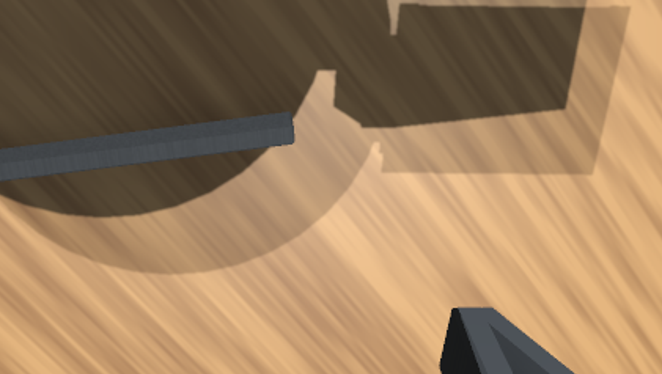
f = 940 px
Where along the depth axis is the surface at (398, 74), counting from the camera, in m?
approximately 0.158 m
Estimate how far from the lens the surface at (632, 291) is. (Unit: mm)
approximately 185 mm
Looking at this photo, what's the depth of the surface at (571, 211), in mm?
approximately 175 mm
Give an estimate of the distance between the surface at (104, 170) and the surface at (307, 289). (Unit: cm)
approximately 4.5 cm
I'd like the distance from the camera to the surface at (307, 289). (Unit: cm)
approximately 17.6 cm
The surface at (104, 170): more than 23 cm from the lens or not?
no
